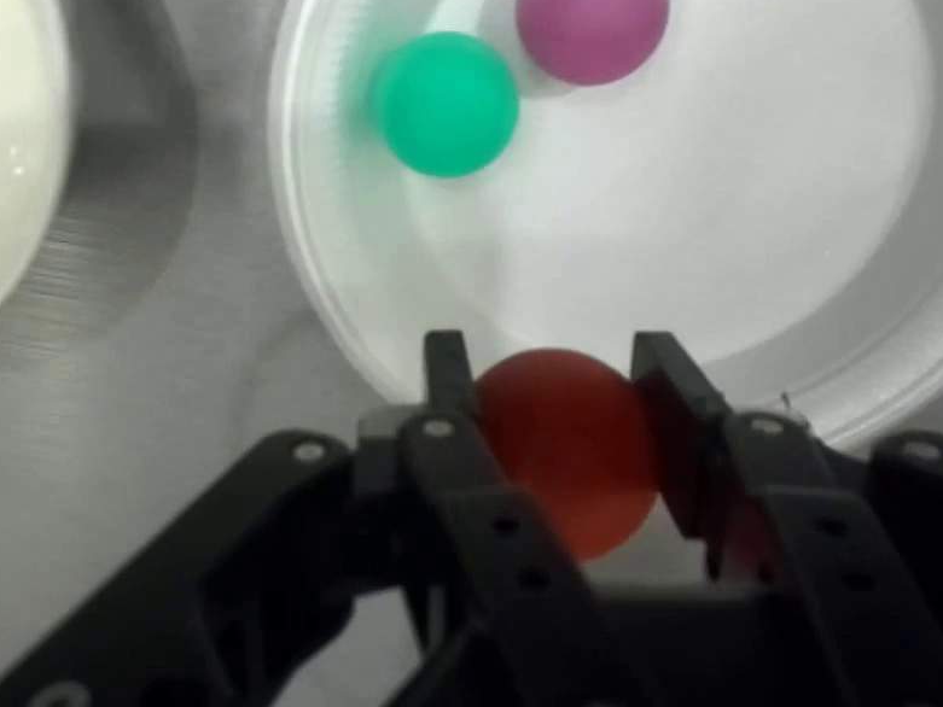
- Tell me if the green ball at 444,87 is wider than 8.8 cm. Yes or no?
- No
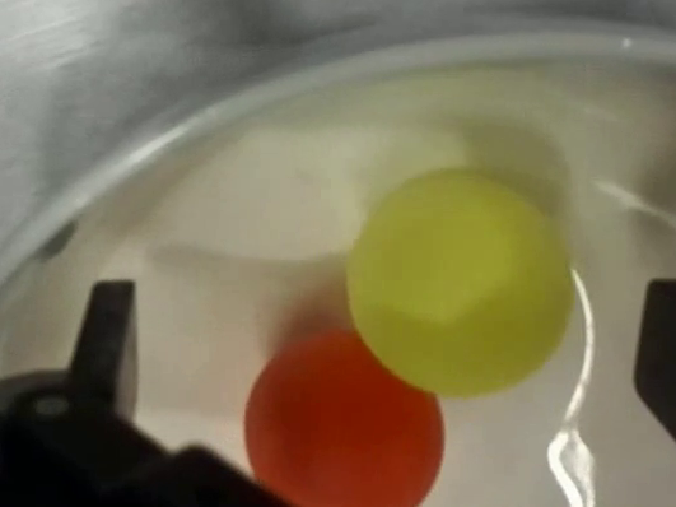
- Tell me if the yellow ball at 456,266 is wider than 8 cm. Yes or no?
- No
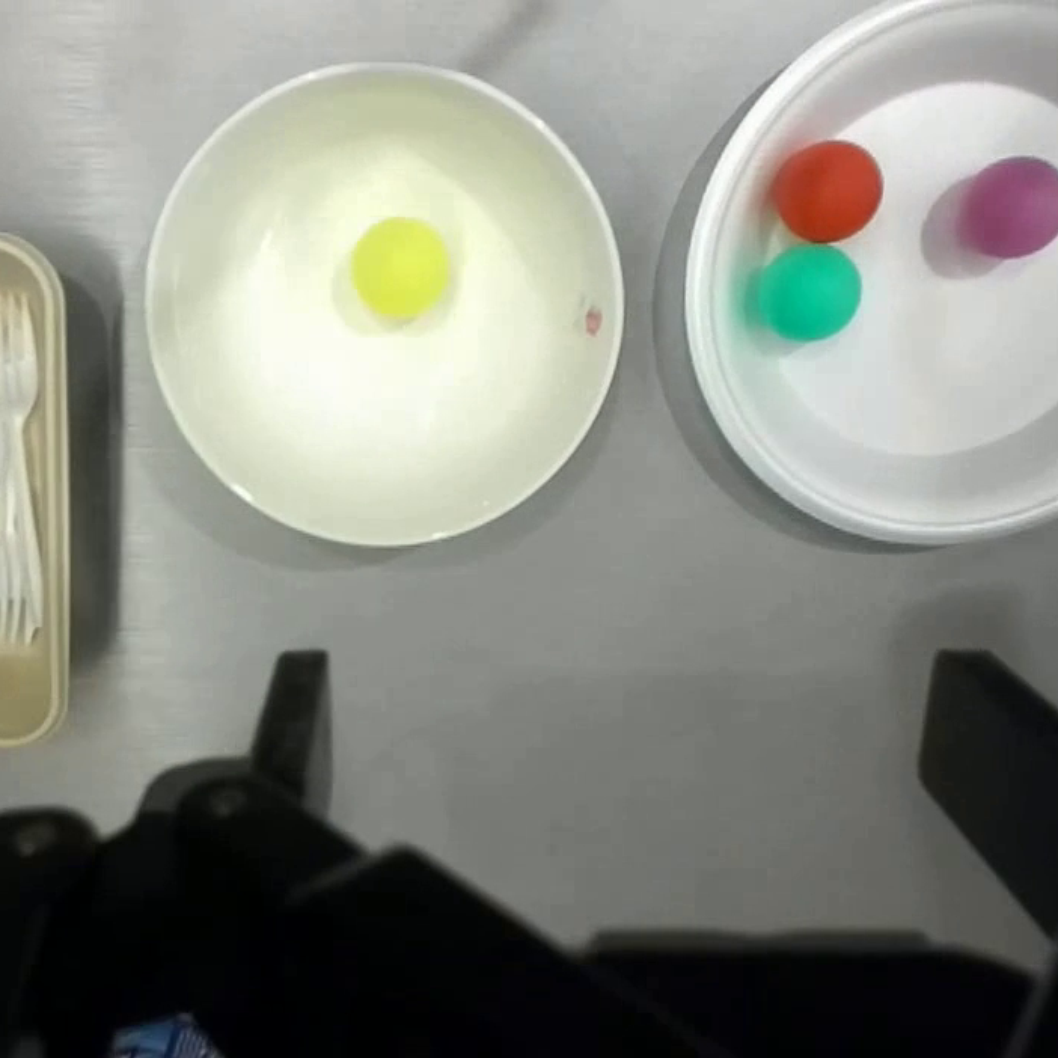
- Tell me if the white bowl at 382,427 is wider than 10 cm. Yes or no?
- Yes
